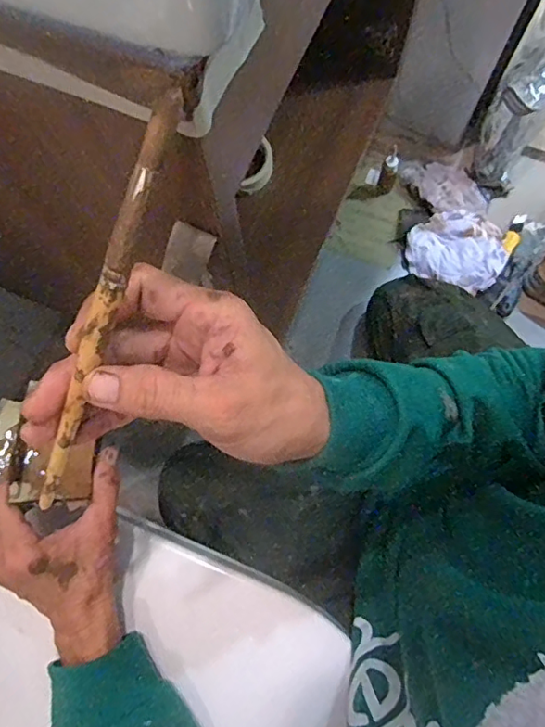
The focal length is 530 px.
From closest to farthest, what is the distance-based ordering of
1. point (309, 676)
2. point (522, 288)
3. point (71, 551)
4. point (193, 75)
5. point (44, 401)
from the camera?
point (193, 75)
point (44, 401)
point (71, 551)
point (309, 676)
point (522, 288)

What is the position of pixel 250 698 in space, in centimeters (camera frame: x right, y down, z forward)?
(-1.8, 26.9, 42.9)

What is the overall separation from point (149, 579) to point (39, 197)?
47.6 centimetres

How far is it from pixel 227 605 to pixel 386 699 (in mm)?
144

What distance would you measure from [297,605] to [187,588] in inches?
3.72

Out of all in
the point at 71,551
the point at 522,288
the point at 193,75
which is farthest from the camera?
the point at 522,288

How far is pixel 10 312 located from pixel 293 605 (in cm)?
51.0

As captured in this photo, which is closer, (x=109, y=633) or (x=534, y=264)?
(x=109, y=633)

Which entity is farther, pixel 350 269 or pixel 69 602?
pixel 350 269

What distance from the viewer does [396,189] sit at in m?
1.051

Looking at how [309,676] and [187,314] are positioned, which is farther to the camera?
[309,676]

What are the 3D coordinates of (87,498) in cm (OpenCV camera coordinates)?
(-13.8, 10.1, 39.8)

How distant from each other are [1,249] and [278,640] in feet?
1.810

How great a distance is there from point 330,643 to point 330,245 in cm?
75.7

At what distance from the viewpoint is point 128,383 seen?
23.2cm

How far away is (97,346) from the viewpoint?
0.748ft

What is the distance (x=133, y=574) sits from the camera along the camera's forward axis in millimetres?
456

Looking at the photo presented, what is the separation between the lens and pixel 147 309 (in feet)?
0.808

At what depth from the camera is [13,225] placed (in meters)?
0.659

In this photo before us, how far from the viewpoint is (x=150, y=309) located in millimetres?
247

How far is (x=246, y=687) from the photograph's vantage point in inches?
16.97

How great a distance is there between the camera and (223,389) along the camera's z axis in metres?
0.234

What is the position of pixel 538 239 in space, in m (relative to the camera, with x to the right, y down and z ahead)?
(0.502, -0.234, 1.009)
